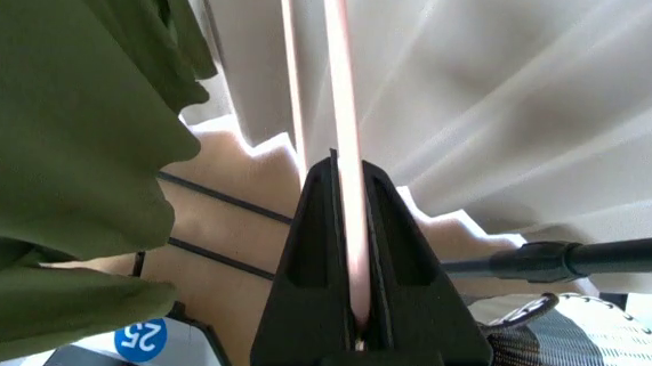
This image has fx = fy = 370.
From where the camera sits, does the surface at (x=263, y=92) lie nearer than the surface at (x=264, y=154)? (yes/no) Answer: Yes.
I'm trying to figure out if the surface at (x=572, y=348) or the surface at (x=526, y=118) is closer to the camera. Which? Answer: The surface at (x=526, y=118).
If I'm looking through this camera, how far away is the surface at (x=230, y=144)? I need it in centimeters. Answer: 102.4cm.
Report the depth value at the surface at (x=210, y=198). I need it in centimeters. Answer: 95.5cm.
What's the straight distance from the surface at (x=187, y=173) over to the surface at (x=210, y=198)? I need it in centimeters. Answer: 9.4cm.
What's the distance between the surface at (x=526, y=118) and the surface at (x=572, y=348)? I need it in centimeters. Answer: 48.5cm.
